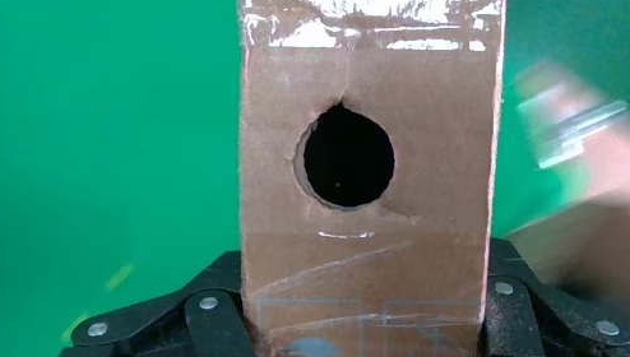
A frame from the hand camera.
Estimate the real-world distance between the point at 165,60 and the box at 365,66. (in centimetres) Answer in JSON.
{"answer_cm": 38.7}
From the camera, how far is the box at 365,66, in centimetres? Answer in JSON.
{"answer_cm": 10.3}
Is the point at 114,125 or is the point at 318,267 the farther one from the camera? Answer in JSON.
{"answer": "point at 114,125"}
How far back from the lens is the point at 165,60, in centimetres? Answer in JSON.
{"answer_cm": 46.0}
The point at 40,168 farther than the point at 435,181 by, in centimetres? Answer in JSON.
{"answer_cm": 35.6}
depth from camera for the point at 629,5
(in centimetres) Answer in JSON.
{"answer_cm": 50.0}
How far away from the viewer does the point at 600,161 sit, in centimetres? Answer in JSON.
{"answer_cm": 48.0}
